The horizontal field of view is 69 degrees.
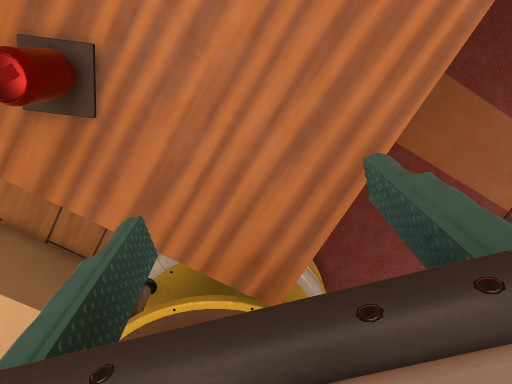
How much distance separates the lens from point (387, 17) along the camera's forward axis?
0.502 m

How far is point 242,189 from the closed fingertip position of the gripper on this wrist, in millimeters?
395

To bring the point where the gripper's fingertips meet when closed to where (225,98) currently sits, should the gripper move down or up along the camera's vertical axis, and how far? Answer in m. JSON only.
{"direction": "up", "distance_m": 0.142}

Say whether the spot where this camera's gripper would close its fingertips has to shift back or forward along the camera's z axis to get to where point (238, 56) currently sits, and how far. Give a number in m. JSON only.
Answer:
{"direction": "forward", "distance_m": 0.329}

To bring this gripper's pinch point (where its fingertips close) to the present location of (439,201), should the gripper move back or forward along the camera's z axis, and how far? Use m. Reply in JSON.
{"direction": "back", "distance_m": 0.069}

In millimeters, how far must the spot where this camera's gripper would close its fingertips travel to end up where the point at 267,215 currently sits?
411

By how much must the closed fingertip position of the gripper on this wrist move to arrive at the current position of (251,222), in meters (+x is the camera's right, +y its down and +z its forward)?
(-0.007, 0.041, 0.413)

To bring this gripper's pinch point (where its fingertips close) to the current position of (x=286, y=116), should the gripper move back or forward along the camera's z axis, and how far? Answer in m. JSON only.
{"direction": "forward", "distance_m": 0.358}

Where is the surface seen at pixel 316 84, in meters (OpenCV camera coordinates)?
(0.086, -0.152, 0.529)

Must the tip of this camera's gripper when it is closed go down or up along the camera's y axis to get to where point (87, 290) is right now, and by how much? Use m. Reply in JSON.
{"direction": "down", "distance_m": 0.025}

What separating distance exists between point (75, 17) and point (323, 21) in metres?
0.330

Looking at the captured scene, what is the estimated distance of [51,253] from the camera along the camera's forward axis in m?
1.108

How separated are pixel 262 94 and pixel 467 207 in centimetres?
44.9

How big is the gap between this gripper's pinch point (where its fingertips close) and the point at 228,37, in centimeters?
38.9

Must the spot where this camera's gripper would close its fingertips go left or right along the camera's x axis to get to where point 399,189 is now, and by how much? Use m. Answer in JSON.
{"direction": "right", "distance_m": 0.052}

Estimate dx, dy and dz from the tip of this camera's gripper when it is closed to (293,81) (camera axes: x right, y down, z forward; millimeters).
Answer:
(53, -164, 341)

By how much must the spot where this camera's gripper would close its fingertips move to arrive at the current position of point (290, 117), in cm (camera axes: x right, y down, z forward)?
(5.0, -11.7, 35.8)

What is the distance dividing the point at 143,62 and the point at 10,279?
29.93 inches

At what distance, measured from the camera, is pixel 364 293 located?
7.1 cm

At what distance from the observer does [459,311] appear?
0.198 feet
